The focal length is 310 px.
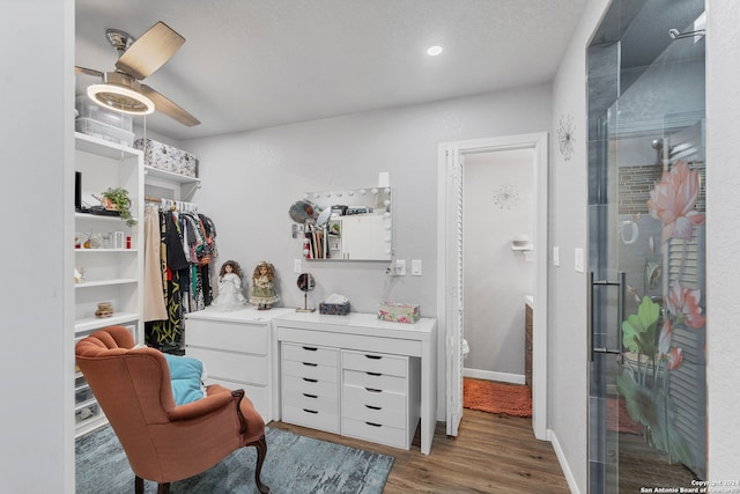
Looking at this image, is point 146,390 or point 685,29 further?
point 146,390

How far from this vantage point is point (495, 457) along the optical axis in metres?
2.05

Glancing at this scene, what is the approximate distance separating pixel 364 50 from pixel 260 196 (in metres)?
1.76

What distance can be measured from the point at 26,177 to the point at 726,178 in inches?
56.7

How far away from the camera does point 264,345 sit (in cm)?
246

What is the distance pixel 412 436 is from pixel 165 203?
289cm

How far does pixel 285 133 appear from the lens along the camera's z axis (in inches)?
119

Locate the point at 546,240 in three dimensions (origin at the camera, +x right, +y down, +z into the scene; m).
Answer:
(1.26, -0.05, 2.24)

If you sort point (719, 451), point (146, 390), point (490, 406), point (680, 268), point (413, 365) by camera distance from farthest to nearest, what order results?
point (490, 406), point (413, 365), point (146, 390), point (680, 268), point (719, 451)

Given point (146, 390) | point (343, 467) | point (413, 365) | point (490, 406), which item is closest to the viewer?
point (146, 390)

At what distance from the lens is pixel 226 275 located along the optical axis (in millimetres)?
2975

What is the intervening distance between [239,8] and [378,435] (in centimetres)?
267

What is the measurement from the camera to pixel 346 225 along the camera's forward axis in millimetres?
2777

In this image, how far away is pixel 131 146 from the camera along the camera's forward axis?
2543 mm

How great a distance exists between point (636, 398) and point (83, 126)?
3644 mm

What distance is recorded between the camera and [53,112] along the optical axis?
578mm

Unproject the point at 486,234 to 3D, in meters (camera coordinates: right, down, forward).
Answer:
(1.29, -0.14, 3.49)

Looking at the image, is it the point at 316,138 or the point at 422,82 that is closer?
the point at 422,82

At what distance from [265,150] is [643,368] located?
124 inches

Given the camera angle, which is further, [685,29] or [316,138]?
[316,138]

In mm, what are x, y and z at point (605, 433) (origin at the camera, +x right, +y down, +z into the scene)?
(1127, 892, 1502)

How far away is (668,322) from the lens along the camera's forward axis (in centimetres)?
108

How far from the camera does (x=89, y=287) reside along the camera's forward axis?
248 cm
